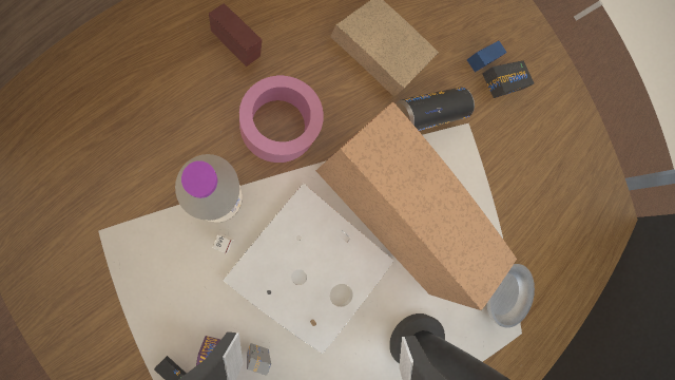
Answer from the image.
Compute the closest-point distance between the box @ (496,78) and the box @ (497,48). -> 0.9cm
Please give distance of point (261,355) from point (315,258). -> 14.9cm
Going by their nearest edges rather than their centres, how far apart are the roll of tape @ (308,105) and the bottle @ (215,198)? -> 4.5cm
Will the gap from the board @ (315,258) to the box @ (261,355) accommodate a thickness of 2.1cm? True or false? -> True
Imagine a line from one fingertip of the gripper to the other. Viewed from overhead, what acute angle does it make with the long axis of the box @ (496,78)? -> 23 deg
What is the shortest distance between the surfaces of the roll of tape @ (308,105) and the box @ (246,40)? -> 4.9cm
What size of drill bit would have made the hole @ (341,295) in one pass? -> 3.3cm
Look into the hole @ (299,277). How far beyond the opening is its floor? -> 0.7cm
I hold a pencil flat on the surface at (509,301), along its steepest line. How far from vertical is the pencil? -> 89 deg
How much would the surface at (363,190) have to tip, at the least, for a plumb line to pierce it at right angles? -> 90 deg
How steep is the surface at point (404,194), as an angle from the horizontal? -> 0 deg
